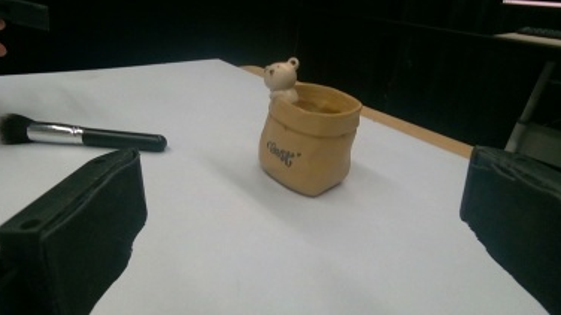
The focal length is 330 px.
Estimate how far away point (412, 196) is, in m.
0.296
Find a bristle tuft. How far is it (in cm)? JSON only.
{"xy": [12, 124], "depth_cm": 30.7}
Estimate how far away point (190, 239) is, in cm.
22.1
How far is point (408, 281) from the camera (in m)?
0.206
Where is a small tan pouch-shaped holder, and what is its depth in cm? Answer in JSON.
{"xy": [309, 132], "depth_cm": 25.3}
